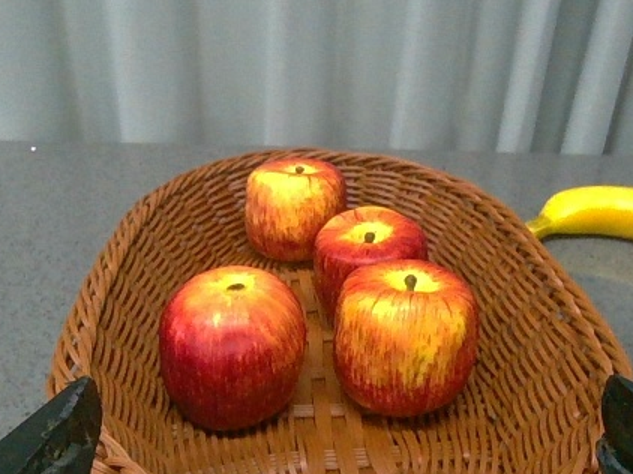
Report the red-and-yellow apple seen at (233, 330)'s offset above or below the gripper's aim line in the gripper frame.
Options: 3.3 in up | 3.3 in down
3.3 in down
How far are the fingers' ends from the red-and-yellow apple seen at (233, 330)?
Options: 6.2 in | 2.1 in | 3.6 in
6.2 in
